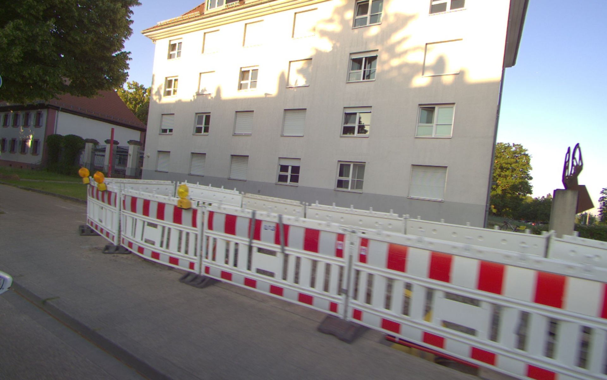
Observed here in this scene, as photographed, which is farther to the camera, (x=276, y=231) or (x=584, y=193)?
(x=584, y=193)

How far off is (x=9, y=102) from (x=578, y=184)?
2072 cm

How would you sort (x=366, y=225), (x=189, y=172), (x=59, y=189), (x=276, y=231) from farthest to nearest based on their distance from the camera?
(x=189, y=172), (x=59, y=189), (x=366, y=225), (x=276, y=231)

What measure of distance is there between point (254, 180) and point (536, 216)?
3071 inches

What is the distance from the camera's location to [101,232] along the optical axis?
609cm

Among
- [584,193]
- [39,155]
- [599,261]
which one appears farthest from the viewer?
[39,155]

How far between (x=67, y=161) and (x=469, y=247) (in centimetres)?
3583

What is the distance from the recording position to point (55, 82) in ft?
30.9

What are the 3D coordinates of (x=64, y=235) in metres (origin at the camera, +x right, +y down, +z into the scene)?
(-4.88, 0.71, 6.32)

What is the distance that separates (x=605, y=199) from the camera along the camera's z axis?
30.5 m

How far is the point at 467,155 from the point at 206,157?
51.3 feet

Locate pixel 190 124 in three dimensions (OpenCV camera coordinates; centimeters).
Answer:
(-802, -496, 2194)

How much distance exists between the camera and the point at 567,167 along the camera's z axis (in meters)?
13.8

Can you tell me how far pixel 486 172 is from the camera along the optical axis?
12852 mm

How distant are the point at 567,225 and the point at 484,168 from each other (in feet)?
13.7

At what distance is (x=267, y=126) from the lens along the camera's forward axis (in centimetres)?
1857

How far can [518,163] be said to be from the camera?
59.8 metres

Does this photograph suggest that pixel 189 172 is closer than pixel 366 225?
No

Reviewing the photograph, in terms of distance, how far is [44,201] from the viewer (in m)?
10.8

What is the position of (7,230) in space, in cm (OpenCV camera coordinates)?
(-591, 61, 620)

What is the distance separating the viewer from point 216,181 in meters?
20.5

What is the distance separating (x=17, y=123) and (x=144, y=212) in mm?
45519

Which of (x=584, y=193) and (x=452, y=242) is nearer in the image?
(x=452, y=242)
